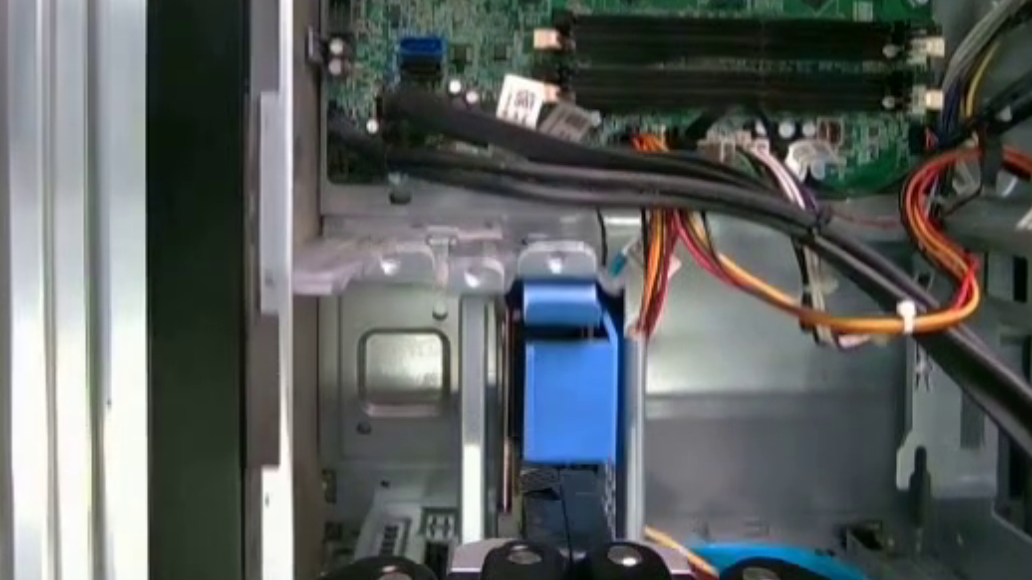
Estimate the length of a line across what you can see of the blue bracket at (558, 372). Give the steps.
True size ~ 2.1 cm
Opposite edges: (524, 372), (618, 372)
Size in the image = 618 - 524 = 94 px
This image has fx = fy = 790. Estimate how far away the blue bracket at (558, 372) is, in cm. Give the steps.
Depth = focal length * true size / size in the image = 790 * 2.1 / 94 = 17.6 cm
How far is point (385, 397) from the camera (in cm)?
32.6
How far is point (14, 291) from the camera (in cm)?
32.3
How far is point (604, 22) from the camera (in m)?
0.309
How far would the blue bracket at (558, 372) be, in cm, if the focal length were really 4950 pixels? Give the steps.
Depth = focal length * true size / size in the image = 4950 * 2.1 / 94 = 110.6 cm
